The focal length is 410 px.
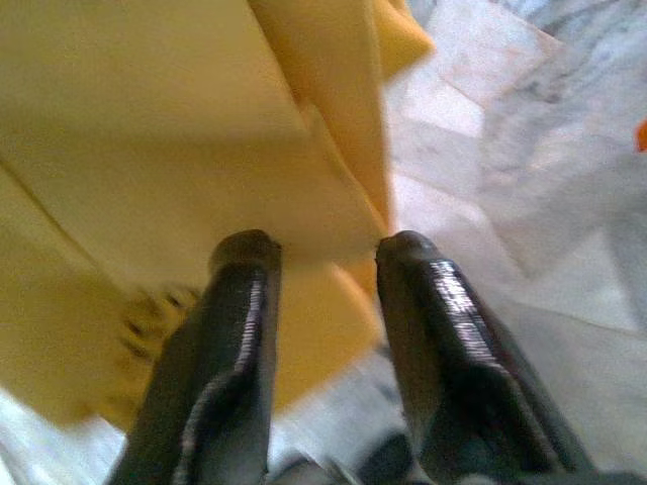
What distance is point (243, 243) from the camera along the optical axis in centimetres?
8.5

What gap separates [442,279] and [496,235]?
69.9cm

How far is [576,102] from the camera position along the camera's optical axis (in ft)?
2.476

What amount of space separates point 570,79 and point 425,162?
31.6 cm

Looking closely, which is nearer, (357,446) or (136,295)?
(136,295)

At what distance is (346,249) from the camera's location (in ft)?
0.332

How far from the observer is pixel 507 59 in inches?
32.66

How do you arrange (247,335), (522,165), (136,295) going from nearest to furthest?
(247,335) → (136,295) → (522,165)

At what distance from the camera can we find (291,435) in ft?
2.224

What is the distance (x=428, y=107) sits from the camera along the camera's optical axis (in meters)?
0.842

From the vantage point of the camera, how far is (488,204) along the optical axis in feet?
2.410

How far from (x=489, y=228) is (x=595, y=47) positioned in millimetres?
427

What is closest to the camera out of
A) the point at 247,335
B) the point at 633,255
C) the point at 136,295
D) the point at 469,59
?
the point at 247,335

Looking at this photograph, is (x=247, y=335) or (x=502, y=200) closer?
(x=247, y=335)

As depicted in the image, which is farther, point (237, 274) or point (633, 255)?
point (633, 255)

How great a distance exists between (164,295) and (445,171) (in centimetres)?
74.1

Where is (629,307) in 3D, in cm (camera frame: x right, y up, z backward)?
(46.9, -10.6, -61.9)

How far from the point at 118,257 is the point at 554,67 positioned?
0.922m

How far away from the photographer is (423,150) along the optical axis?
2.658ft

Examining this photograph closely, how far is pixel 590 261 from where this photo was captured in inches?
25.84

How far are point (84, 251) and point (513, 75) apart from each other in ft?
2.950

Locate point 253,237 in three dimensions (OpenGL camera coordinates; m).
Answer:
(-0.015, 0.000, -0.086)

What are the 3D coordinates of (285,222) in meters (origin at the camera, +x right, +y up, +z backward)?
(-0.009, 0.004, -0.097)
